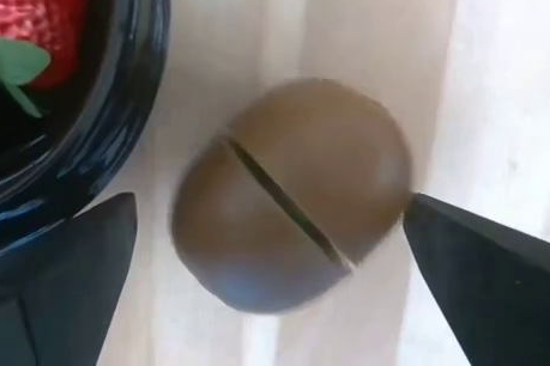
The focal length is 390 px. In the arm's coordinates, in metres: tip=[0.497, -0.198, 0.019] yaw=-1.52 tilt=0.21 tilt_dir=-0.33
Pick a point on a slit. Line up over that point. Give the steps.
Slit: at (292, 211)
Spot straight below the gripper: (262, 216)
Gap right in the image ≈ 0.004 m
Gap up in the image ≈ 0.007 m
Image right, in the arm's axes = (cos(yaw), sin(yaw)) = (cos(-1.52), sin(-1.52)) = (0.051, -0.999)
Image up, in the arm's axes = (-sin(yaw), cos(yaw)) = (0.999, 0.051)
Move = gap right × image right + gap up × image up = 0.004 × (0.051, -0.999) + 0.007 × (0.999, 0.051) = (0.007, -0.004) m
Goal = tip + move = (0.497, -0.198) + (0.007, -0.004) = (0.504, -0.202) m
Length of the move = √(0.007² + (-0.004)²) = 0.008 m
Lined up to begin with (within 0.02 m)? 0.008 < 0.02, so yes
